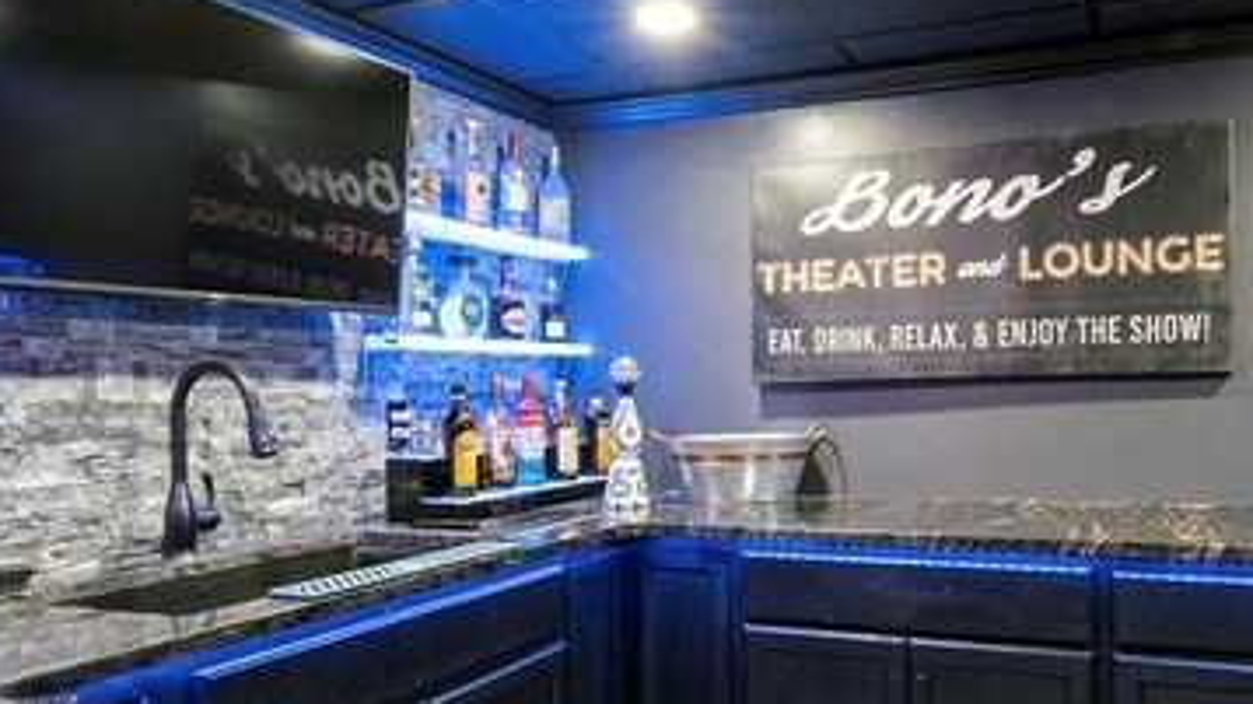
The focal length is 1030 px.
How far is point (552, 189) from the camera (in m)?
3.410
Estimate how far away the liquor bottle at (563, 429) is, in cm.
318.4
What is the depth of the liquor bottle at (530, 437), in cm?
303.8
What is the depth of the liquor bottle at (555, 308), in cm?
342.8
